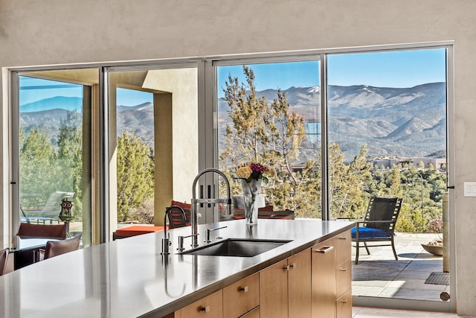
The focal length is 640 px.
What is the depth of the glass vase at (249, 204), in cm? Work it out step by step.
Opposite edges: (251, 179), (251, 224)
Physical size ~ 30.8 cm
Size in pixels = 224 - 179 = 45 px
Depth = focal length * physical size / size in pixels = 640 * 30.8 / 45 = 438.0 cm
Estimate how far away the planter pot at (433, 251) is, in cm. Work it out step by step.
Opposite edges: (421, 245), (442, 247)
Physical size ~ 19.3 cm
Size in pixels = sqrt((442 - 421)**2 + (247 - 245)**2) = 21 px
Depth = focal length * physical size / size in pixels = 640 * 19.3 / 21 = 588.2 cm
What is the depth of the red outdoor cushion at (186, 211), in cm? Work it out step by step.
Opposite edges: (171, 201), (190, 221)
Physical size ~ 28.1 cm
Size in pixels = sqrt((190 - 171)**2 + (221 - 201)**2) = 28 px
Depth = focal length * physical size / size in pixels = 640 * 28.1 / 28 = 642.3 cm
